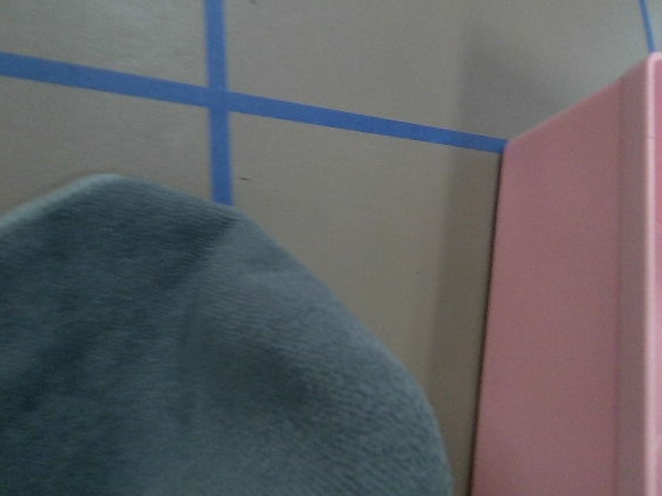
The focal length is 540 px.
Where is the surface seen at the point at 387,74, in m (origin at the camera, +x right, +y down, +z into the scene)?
(0.032, -0.099, 0.305)

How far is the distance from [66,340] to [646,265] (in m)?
0.238

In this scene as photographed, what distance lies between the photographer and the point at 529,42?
0.375m

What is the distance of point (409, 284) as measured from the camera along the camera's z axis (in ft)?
0.945

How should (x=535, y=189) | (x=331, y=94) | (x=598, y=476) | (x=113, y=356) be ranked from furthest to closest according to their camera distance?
(x=535, y=189)
(x=331, y=94)
(x=598, y=476)
(x=113, y=356)

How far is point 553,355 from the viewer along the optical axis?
26.2 cm

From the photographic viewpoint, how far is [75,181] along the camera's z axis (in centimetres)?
21.4

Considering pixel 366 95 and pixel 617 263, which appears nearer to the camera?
pixel 617 263

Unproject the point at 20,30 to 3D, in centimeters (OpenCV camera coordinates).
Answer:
(-12.5, -8.7, 21.3)

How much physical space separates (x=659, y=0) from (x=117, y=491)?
1.867 ft

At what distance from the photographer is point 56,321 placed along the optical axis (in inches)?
7.81

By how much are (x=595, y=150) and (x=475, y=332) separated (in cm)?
11.6

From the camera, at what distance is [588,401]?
23.8 centimetres

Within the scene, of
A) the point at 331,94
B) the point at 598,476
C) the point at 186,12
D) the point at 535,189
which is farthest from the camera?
the point at 535,189

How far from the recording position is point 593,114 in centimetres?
28.6

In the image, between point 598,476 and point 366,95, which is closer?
point 598,476

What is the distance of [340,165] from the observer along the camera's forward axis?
27.9 centimetres

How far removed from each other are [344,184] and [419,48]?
108 mm

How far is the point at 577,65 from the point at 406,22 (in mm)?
162

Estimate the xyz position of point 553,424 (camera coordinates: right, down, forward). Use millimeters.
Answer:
(104, 82, 251)

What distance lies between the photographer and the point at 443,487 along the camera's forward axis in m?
0.151

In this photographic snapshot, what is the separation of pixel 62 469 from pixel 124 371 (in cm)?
3.9
